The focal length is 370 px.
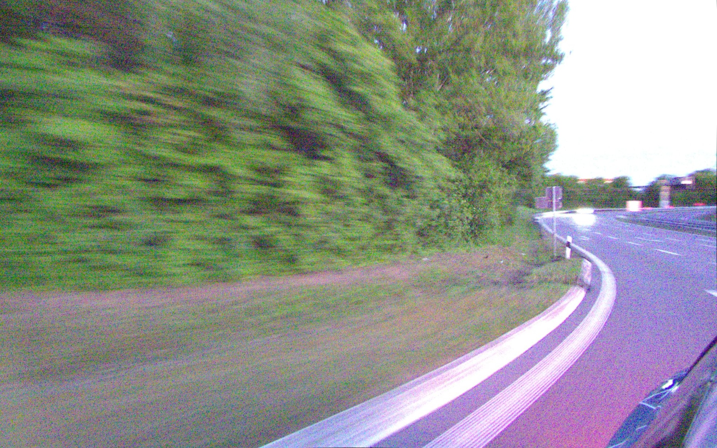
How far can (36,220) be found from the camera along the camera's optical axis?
585 cm

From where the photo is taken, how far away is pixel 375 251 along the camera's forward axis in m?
9.96

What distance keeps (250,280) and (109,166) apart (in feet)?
9.59

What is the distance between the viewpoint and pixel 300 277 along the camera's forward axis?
7551mm

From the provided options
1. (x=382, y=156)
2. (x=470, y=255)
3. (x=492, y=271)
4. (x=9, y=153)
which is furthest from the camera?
(x=470, y=255)

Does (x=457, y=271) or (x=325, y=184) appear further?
(x=457, y=271)

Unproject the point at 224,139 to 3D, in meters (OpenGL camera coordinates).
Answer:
(-2.48, 1.49, -7.14)

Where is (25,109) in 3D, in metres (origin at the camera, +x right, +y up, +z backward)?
(-4.64, 1.49, -5.24)

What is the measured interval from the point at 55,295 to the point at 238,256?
270 cm

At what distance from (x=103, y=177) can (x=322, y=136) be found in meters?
3.79

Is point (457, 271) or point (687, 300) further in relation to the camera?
point (457, 271)

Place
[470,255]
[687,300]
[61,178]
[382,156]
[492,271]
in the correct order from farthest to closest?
[470,255] > [492,271] > [382,156] > [687,300] > [61,178]

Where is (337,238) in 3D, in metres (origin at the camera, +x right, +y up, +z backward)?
(-0.35, -0.40, -8.02)

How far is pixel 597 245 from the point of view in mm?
21204

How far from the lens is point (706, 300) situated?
710 cm

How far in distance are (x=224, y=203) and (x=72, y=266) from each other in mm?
2535

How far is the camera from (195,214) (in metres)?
7.37

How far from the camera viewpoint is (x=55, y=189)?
6.38m

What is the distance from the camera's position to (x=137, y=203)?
5688mm

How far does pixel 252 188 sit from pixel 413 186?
5230 millimetres

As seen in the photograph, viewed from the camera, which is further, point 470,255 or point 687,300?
point 470,255

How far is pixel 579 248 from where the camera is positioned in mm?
19911

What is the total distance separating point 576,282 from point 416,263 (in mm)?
4044
